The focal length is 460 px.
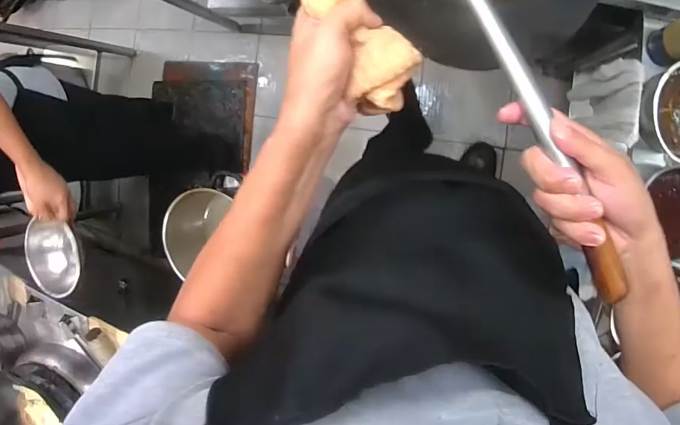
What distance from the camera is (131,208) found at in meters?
1.95

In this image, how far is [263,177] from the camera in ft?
1.20

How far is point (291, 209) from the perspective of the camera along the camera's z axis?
389 mm

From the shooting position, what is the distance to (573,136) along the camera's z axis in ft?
1.01

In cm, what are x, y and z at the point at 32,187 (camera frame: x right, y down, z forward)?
(-59.4, -2.0, 74.3)

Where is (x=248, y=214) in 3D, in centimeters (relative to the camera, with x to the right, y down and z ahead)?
(-7.5, 0.3, 37.4)

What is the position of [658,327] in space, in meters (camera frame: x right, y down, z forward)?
(0.277, 0.116, 0.326)

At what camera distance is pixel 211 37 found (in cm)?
169.6

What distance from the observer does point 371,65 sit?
34.5 centimetres

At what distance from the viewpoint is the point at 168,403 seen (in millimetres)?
236

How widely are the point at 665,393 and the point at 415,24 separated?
46.1 centimetres

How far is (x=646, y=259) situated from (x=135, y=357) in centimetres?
40.0

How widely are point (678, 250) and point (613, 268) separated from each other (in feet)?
1.55

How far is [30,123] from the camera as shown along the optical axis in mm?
1933

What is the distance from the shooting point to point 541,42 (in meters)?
0.50
